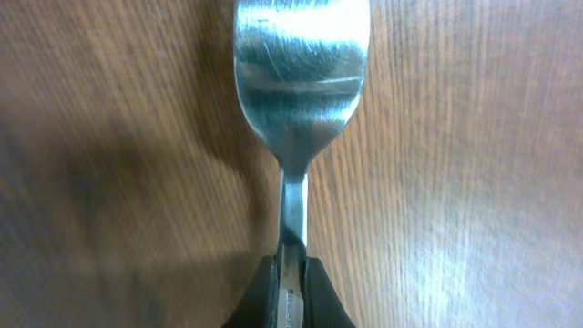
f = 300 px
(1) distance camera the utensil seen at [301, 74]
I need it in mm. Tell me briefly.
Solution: It's about 69 mm away.
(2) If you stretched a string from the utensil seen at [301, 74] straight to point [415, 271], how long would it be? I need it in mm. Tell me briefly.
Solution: Approximately 98 mm.
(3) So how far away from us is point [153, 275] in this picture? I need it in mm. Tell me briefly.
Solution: Maybe 106 mm.
